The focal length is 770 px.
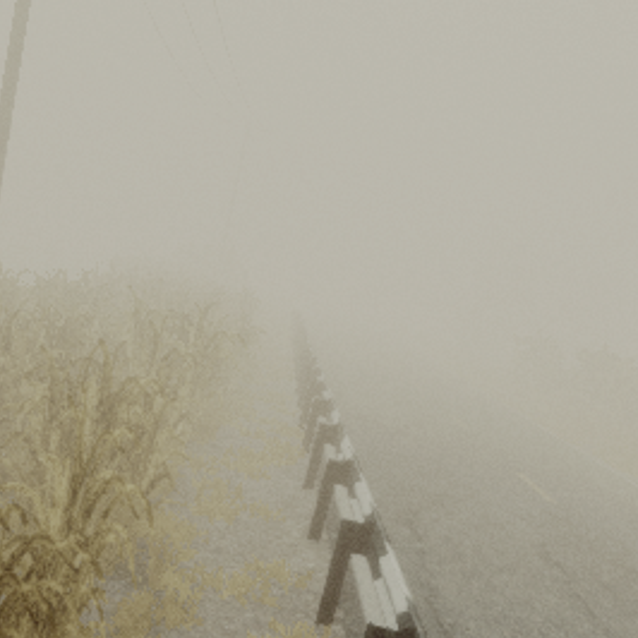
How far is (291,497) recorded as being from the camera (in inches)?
393

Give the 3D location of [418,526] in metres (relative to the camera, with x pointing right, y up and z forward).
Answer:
(1.15, -2.52, 9.60)

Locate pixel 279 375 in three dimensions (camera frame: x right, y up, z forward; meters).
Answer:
(-1.18, -1.54, 20.97)

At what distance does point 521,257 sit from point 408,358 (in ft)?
107

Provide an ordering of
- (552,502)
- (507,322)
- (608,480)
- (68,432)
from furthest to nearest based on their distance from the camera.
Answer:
(507,322), (608,480), (552,502), (68,432)

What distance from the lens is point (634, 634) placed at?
7.81 m

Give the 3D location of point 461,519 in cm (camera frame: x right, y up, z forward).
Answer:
(180, -262, 1040)

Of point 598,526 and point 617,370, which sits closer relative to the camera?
point 598,526

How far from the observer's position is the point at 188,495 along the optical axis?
8.93 m

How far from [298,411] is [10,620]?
13.0 meters

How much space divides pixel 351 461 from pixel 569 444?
1498 cm

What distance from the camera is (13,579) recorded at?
9.71ft

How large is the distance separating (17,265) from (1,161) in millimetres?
28969

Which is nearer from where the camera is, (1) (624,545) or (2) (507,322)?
(1) (624,545)

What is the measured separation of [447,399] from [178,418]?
15743 mm

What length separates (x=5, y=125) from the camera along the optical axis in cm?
1277

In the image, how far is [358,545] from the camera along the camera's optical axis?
21.3 ft

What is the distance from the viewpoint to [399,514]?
993cm

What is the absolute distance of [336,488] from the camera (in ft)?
34.6

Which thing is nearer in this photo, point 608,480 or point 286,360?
point 608,480

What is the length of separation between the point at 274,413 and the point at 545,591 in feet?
25.9

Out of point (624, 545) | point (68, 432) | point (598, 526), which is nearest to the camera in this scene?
point (68, 432)
